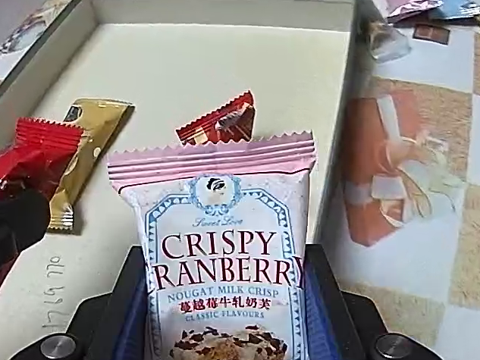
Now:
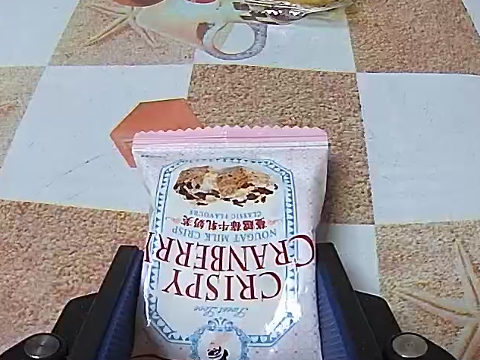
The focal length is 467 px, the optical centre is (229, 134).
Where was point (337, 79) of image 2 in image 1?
out of view
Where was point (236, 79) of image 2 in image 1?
out of view
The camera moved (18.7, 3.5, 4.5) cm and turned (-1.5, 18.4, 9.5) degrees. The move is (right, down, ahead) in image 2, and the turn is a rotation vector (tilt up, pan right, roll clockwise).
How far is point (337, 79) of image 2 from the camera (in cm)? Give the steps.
In image 1: out of view, so can't triangulate
Depth ≈ 17.1 cm
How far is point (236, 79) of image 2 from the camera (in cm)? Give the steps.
In image 1: out of view, so can't triangulate
Depth ≈ 17.3 cm
